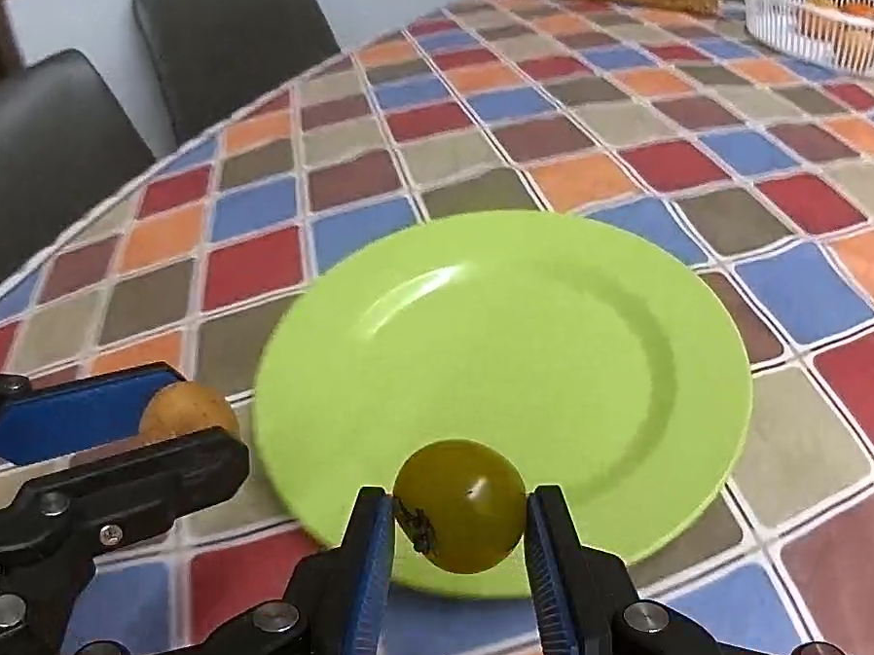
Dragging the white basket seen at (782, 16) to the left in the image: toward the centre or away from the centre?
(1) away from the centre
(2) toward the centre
2
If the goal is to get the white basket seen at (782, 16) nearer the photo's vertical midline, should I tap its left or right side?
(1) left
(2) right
2
